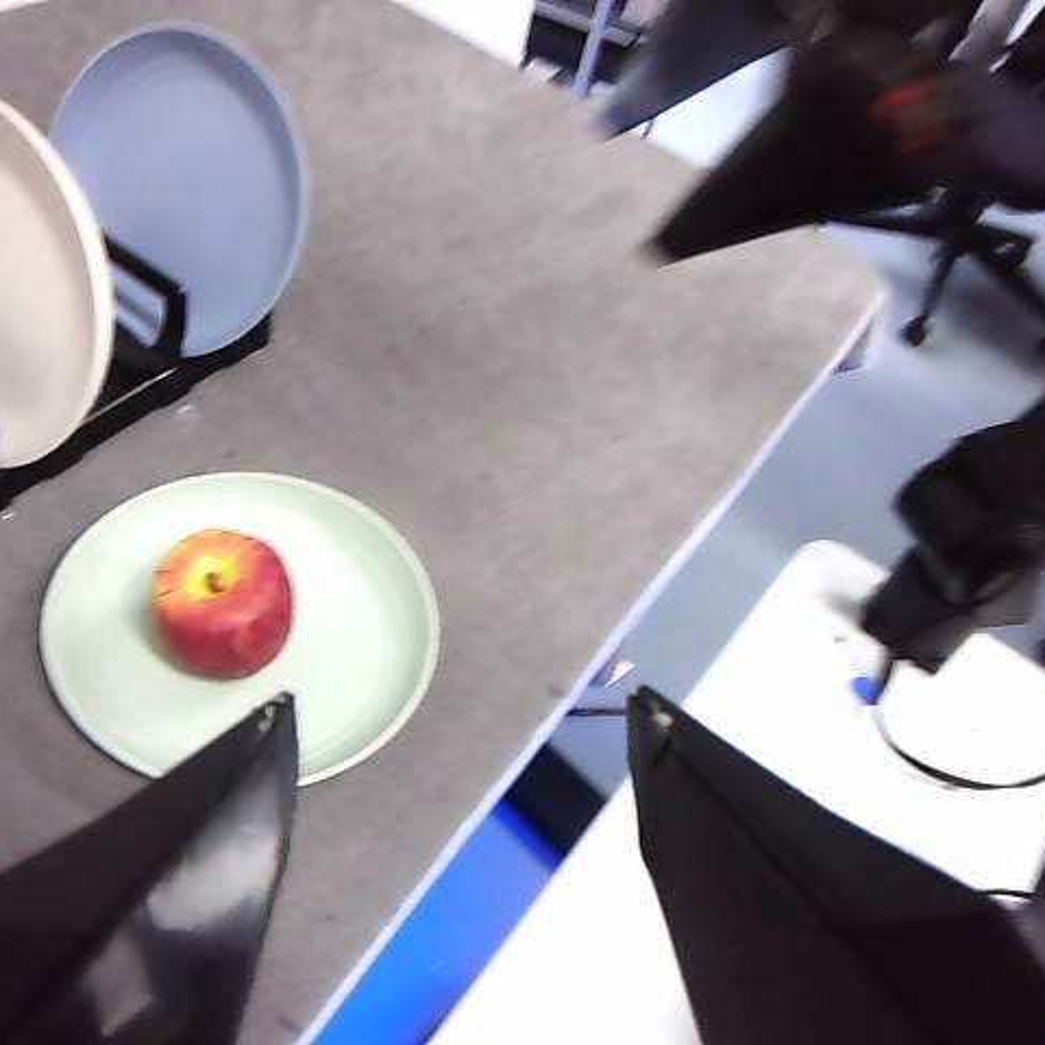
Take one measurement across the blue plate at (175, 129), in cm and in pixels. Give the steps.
Real size ≈ 18.4 cm
Opposite edges: (117, 43), (277, 296)
Size in pixels = √((277 − 117)² + (296 − 43)²) = 299 px
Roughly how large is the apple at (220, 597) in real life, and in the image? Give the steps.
Real size ≈ 7.4 cm
Opposite edges: (220, 530), (220, 678)
Size in pixels = 678 − 530 = 148 px
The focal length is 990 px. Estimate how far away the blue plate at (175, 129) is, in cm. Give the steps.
Distance = focal length × real size ÷ size in pixels = 990 × 18.4 ÷ 299 = 60.9 cm
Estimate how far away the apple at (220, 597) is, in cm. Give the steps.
Distance = focal length × real size ÷ size in pixels = 990 × 7.4 ÷ 148 = 49.5 cm
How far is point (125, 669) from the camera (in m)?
0.512
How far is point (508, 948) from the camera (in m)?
0.467
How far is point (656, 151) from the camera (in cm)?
98.5
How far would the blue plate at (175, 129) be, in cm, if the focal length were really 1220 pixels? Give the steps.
Distance = focal length × real size ÷ size in pixels = 1220 × 18.4 ÷ 299 = 75.1 cm
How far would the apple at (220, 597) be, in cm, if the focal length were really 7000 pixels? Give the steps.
Distance = focal length × real size ÷ size in pixels = 7000 × 7.4 ÷ 148 = 350.0 cm
